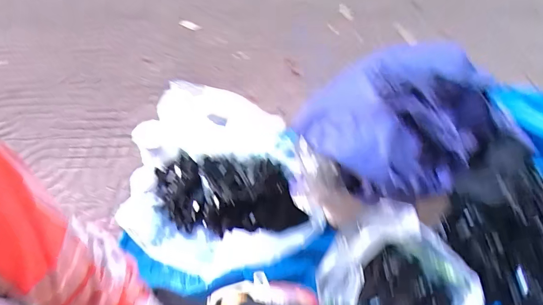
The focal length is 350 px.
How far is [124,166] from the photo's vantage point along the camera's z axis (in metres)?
1.084

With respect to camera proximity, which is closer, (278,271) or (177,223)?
(278,271)

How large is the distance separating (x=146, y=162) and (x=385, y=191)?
2.316 feet

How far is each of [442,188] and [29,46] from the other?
1764 mm

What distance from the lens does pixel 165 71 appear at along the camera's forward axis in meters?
1.414

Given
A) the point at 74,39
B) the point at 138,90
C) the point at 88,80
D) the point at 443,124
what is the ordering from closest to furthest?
the point at 443,124, the point at 138,90, the point at 88,80, the point at 74,39

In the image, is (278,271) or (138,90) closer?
(278,271)

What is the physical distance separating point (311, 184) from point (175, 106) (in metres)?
0.620

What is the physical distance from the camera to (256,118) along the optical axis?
3.463 feet

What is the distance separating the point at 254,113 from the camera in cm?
105.9

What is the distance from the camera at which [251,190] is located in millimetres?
848

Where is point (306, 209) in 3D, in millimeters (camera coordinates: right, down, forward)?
(72, 118, 735)

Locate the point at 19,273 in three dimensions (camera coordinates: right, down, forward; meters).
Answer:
(-0.148, 0.071, 0.209)

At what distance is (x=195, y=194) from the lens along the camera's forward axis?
89.9cm

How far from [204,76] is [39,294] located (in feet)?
4.580

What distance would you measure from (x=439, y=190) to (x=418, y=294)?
0.206 meters

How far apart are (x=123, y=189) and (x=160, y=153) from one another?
0.148m

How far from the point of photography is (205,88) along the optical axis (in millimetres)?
1149

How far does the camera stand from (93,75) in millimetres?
1482

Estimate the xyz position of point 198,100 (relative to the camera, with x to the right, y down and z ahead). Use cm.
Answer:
(-23.8, -16.7, 115.4)

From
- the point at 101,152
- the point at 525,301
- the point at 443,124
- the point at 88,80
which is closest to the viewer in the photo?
the point at 443,124

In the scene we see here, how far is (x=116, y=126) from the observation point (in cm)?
120.7
